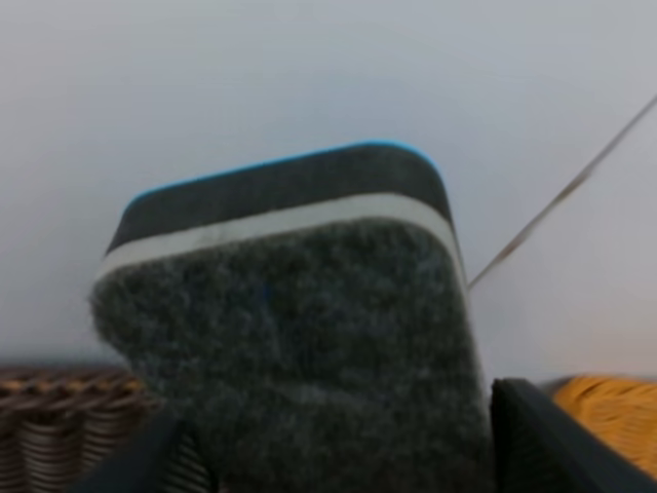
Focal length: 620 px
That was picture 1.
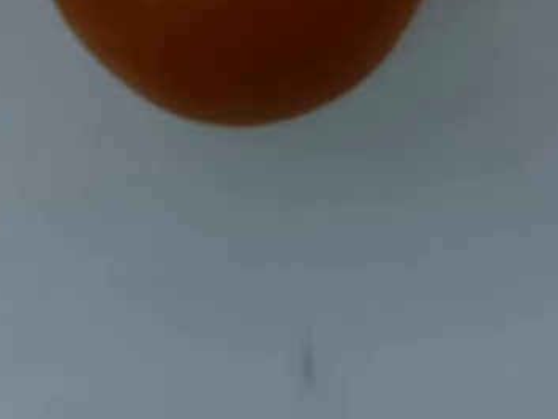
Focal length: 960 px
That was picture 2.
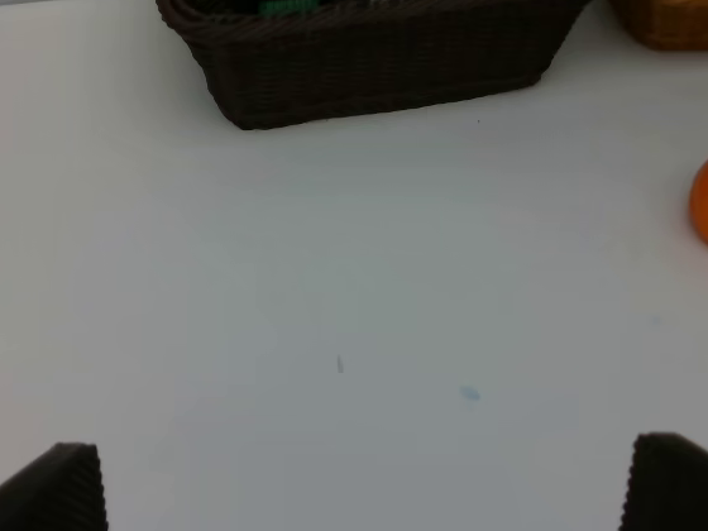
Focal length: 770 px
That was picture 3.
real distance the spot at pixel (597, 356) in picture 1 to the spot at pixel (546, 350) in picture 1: 3.6 centimeters
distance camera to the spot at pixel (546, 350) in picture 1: 39.3 centimeters
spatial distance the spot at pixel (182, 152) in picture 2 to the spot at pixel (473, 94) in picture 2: 6.4 centimeters
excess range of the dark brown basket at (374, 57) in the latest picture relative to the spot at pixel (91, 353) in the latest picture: 7.1 centimeters
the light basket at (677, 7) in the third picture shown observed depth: 55.9 centimeters
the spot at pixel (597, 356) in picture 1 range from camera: 40.0 centimeters
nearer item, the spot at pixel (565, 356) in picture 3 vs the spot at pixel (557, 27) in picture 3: The spot at pixel (565, 356) in picture 3
